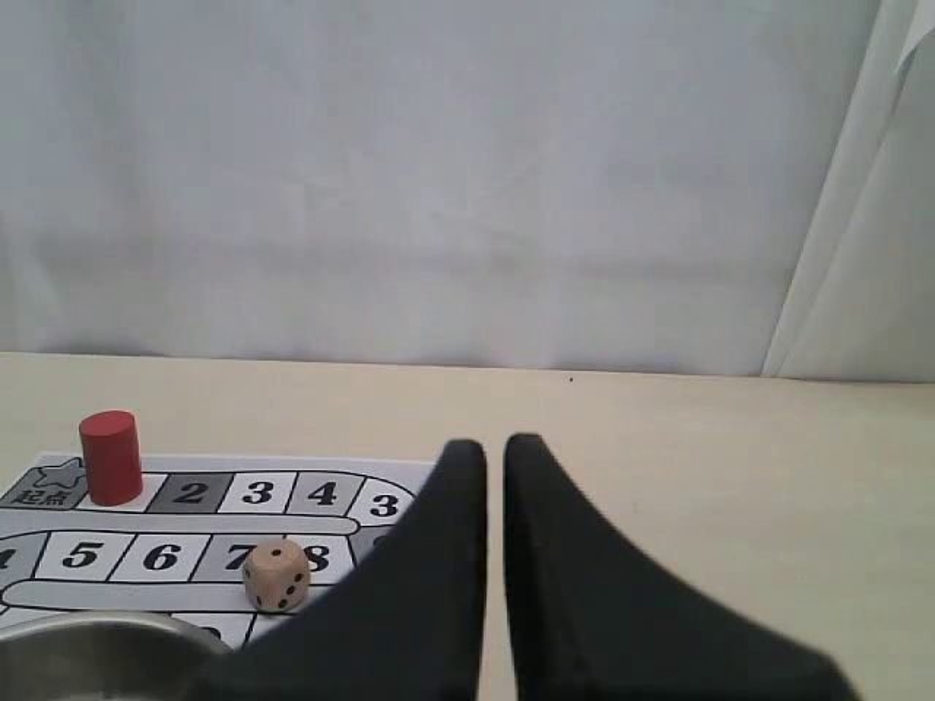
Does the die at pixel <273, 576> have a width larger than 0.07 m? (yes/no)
No.
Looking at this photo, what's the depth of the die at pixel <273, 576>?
It's about 399 mm away.
